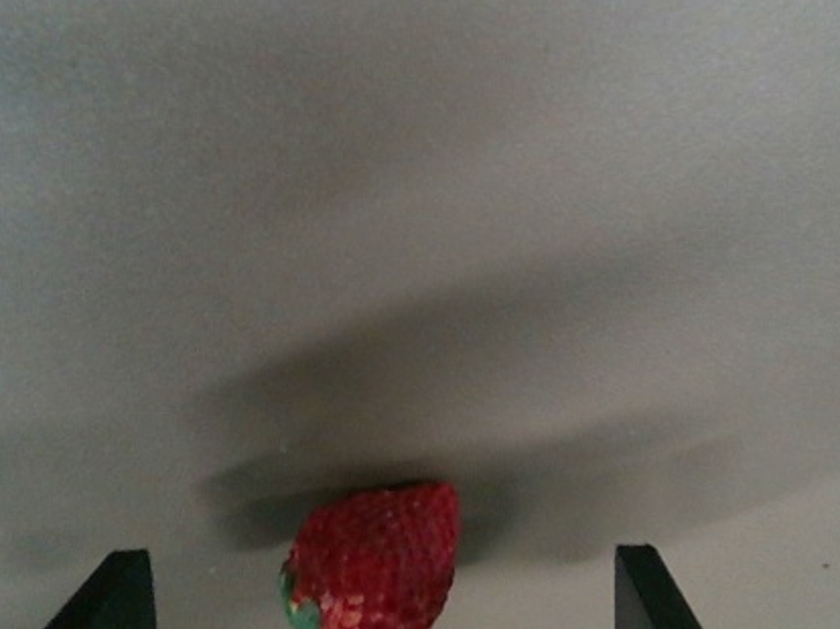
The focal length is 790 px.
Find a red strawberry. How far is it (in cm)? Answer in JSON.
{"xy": [366, 577], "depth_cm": 14.5}
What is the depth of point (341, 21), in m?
0.12
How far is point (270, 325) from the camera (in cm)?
13.9
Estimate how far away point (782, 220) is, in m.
0.14
